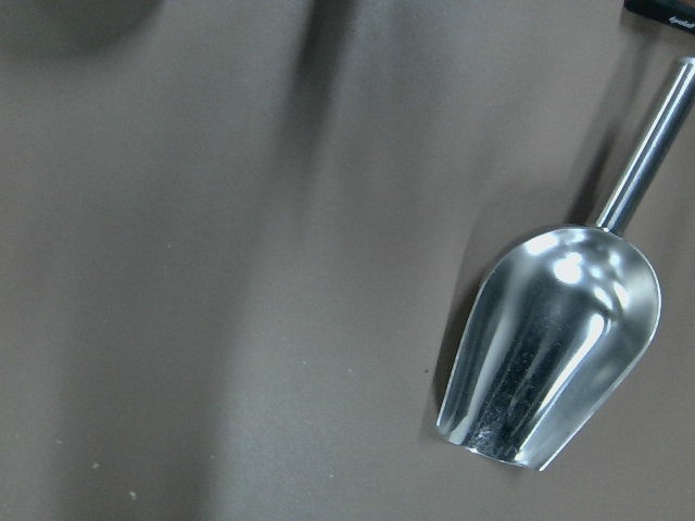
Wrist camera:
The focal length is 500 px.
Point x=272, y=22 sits 0.279 metres from the camera.
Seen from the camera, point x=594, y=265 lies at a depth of 0.264 metres.
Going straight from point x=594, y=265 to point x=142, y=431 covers 0.265 metres.
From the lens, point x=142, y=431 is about 0.286 metres away.
